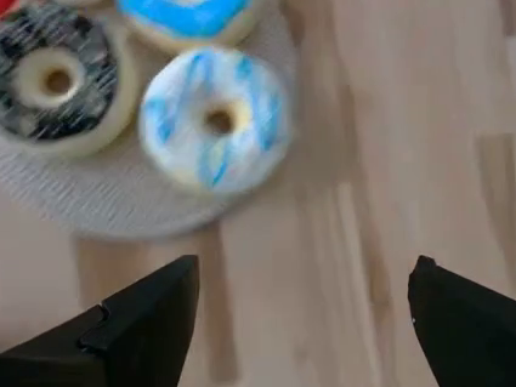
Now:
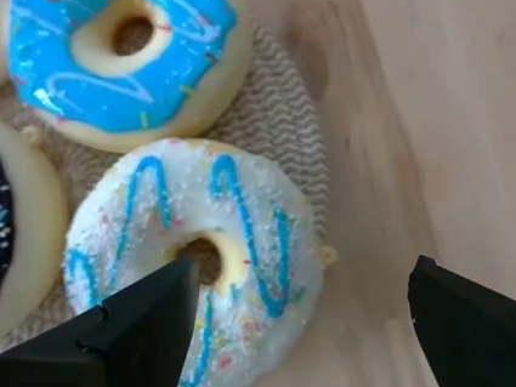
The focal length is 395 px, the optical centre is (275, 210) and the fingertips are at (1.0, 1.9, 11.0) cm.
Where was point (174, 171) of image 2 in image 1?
[215, 63]
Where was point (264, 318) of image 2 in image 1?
[258, 150]
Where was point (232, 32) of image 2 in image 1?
out of view
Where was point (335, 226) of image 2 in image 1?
[301, 114]
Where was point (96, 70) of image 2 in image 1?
out of view
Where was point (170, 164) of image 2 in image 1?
[214, 58]
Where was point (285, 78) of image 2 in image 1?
[279, 28]
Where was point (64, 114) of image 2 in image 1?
[154, 20]
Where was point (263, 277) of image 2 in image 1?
[260, 127]
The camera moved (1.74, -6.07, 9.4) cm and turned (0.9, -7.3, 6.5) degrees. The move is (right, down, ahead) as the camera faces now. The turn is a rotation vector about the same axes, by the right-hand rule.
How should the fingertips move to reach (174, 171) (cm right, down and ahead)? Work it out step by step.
Match in image 1: (215, 63)
Lens distortion: small
With the camera's turn undone = (215, 63) rotated by (-0.9, 7.3, -6.5) degrees = (250, 77)
Disparity in y = 77 − 171 = -94 px
Pixels from centre = 77 − 210 = -133 px
Depth = (focal length × move down − pixels from centre × move ahead) / disparity = (395 × (-6.07) − (-133) × 9.4) / (-94) = (-2397.65 − (-1250.2)) / (-94) = -1147.45 / (-94) = 12.2 cm
Right of the camera = (x − centre x) × depth / focal length = (174 − 275) × 12.2 / 395 = -3.1 cm
Down from the camera = (y − centre y) × depth / focal length = (171 − 210) × 12.2 / 395 = -1.2 cm
From the fingertips = (right, down, depth) − fingertips = (-3.1, -1.2, 12.2) − (1.0, 1.9, 11.0) = (-4.1, -3.1, 1.2) cm
Is that point where the fingertips would close? no
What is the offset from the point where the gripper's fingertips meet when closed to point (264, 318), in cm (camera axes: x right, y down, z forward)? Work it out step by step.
Match in image 1: (258, 150)
Lens distortion: small
With the camera's turn undone = (258, 150) rotated by (-0.9, 7.3, -6.5) degrees = (302, 156)
Disparity in y = 156 − 318 = -162 px
Pixels from centre = 156 − 210 = -54 px
Depth = (focal length × move down − pixels from centre × move ahead) / disparity = (395 × (-6.07) − (-54) × 9.4) / (-162) = (-2397.65 − (-507.6)) / (-162) = -1890.05 / (-162) = 11.7 cm
Right of the camera = (x − centre x) × depth / focal length = (264 − 275) × 11.7 / 395 = -0.3 cm
Down from the camera = (y − centre y) × depth / focal length = (318 − 210) × 11.7 / 395 = 3.2 cm
From the fingertips = (right, down, depth) − fingertips = (-0.3, 3.2, 11.7) − (1.0, 1.9, 11.0) = (-1.3, 1.3, 0.7) cm
Is that point where the fingertips would close? maybe
